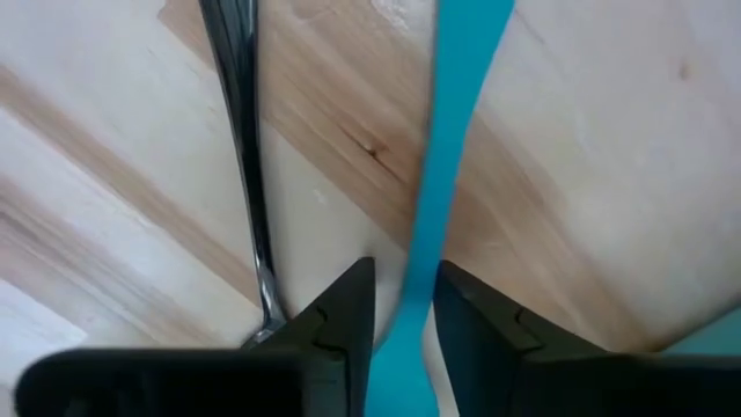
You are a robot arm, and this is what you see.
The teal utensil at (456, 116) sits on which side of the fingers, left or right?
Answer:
Right
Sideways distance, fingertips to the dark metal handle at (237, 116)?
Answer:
4 centimetres to the left
